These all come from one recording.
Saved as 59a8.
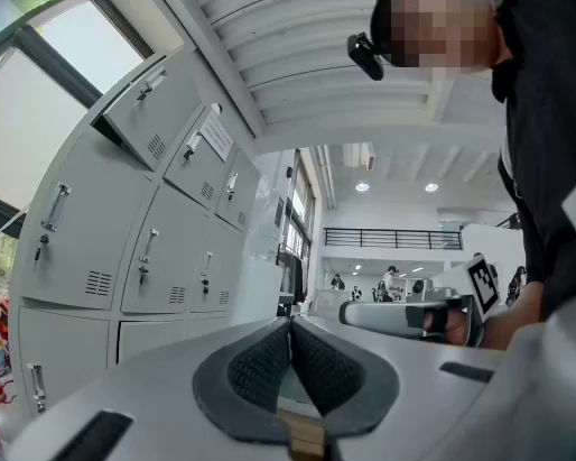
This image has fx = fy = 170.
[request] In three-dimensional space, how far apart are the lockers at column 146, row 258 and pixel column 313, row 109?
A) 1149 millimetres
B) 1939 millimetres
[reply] B)
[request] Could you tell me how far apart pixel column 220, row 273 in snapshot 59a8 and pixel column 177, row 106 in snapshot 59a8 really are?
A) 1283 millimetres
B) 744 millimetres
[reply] B)
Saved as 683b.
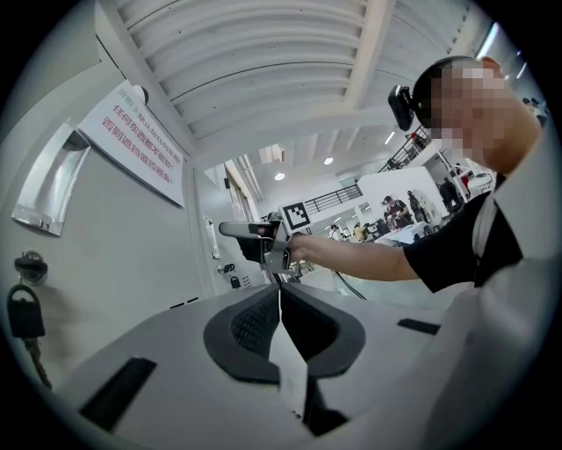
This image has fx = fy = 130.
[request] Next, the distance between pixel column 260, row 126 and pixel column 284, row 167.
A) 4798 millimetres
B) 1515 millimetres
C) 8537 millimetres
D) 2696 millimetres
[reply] A)
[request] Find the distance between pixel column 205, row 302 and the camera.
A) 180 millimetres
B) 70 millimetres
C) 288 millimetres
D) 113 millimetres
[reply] B)
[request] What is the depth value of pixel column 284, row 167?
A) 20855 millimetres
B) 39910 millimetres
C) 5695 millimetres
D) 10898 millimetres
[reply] C)
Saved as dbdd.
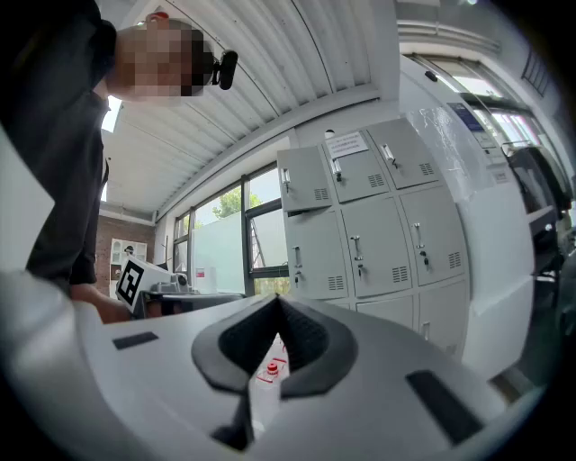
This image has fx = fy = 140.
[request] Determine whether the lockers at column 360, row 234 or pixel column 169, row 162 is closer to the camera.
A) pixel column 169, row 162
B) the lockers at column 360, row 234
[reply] B)
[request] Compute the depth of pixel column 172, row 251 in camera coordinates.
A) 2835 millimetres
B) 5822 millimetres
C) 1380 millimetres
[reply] A)
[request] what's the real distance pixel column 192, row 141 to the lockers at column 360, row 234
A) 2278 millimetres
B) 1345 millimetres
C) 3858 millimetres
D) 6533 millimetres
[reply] A)
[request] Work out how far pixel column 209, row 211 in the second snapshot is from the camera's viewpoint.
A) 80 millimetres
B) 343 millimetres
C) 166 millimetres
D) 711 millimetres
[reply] B)
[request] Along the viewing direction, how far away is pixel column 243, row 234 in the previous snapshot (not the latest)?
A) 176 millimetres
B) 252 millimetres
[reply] B)
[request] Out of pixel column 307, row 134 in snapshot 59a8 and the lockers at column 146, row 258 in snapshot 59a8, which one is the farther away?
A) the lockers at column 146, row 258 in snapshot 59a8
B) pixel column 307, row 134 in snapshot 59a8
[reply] B)
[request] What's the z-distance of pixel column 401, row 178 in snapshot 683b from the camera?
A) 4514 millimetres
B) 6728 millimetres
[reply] A)
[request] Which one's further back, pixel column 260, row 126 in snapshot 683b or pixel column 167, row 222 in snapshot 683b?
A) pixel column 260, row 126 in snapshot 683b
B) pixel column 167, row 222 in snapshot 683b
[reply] A)
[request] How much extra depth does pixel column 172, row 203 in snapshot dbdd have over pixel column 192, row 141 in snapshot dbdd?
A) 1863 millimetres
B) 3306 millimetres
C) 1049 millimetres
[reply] C)
